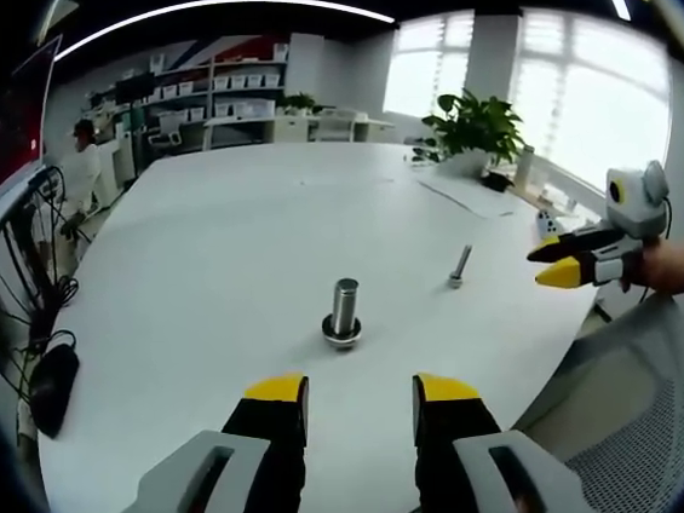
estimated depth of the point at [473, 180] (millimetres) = 869
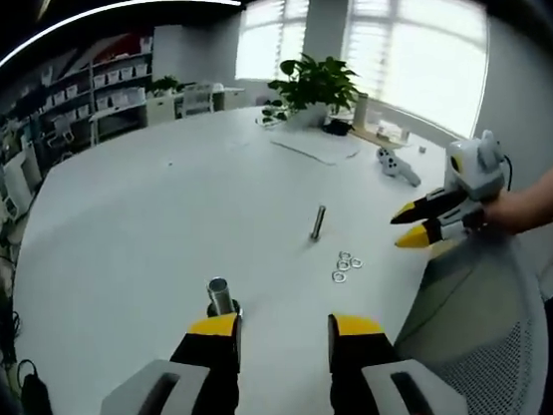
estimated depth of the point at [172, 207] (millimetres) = 354
